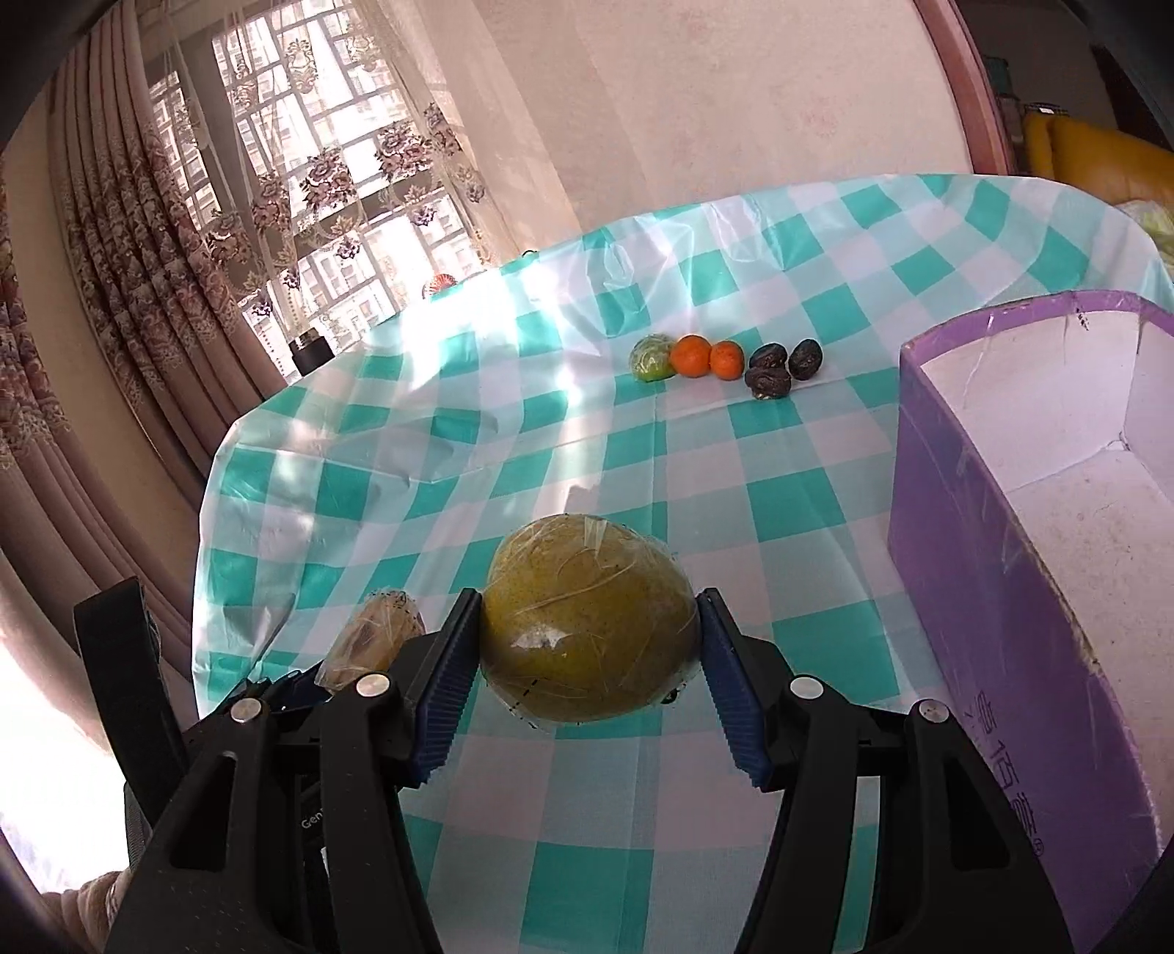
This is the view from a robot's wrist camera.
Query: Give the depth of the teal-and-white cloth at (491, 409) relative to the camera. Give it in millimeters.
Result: 540
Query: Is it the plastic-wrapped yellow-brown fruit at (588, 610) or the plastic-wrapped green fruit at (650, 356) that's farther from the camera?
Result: plastic-wrapped green fruit
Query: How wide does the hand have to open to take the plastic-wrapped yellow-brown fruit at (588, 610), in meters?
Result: 0.053
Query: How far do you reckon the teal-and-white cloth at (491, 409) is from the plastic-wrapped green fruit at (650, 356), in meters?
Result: 0.206
